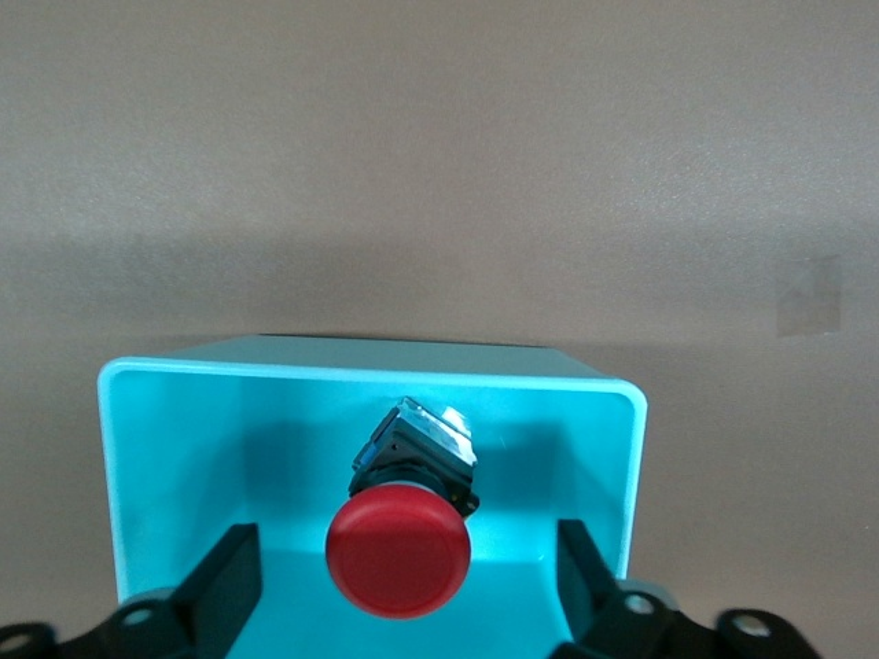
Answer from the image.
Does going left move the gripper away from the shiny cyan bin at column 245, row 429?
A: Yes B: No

B

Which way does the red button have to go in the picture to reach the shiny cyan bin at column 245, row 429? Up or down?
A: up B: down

A

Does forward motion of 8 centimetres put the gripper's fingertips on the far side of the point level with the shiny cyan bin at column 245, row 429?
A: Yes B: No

A

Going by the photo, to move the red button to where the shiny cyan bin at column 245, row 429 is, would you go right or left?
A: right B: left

B

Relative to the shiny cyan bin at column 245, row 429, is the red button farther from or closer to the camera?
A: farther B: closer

B

